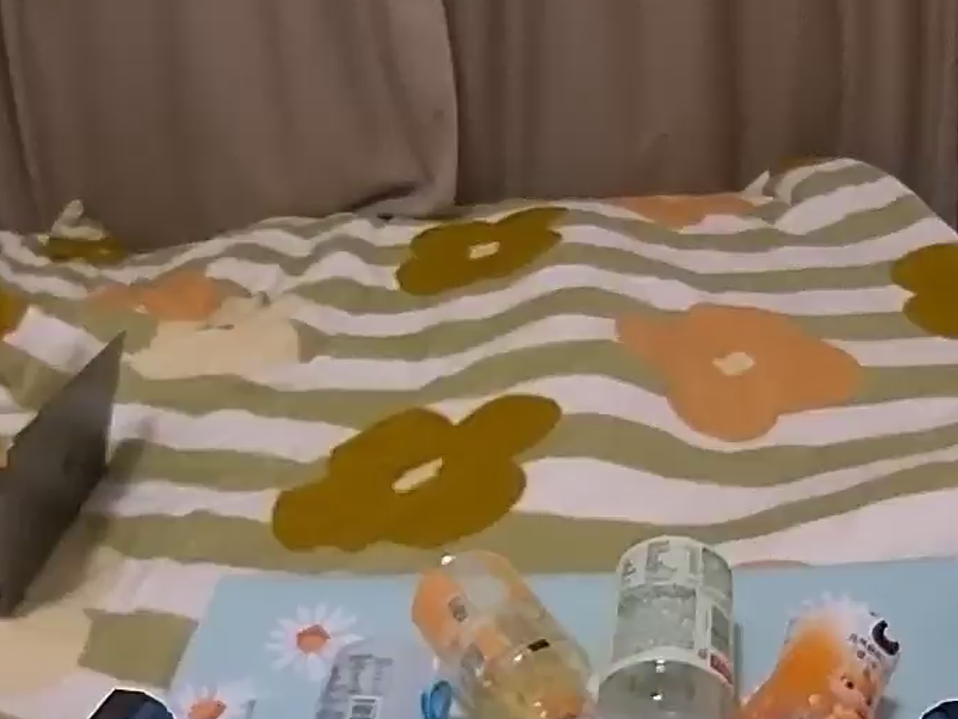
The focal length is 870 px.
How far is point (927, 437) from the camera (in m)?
0.853
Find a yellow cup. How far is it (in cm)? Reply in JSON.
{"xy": [502, 649], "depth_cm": 38.3}
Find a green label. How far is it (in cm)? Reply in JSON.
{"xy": [668, 663], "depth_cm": 36.8}
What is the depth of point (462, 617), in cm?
40.4
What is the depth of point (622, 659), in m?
0.379
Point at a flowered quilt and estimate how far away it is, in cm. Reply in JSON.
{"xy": [556, 382], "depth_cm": 95.2}
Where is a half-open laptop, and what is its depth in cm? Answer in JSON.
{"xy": [23, 509], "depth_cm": 72.6}
